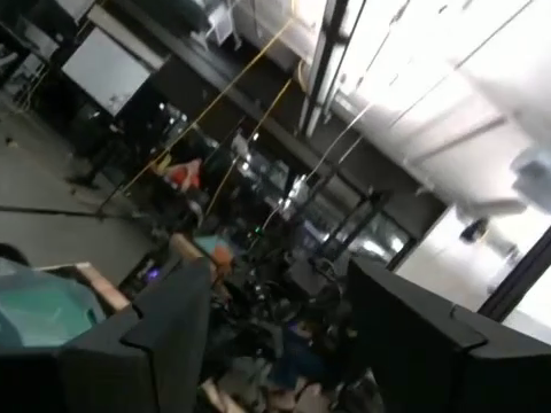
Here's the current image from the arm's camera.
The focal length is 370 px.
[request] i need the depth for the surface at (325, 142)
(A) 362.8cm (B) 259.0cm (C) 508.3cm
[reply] (C)
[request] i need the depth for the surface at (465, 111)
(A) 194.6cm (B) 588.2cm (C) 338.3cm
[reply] (C)
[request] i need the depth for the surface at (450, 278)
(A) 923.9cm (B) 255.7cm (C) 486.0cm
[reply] (C)
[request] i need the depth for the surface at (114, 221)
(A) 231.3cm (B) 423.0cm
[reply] (B)
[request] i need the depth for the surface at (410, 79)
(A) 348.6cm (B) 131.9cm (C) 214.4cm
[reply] (A)
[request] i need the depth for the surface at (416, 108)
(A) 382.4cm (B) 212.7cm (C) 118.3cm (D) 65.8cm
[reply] (A)
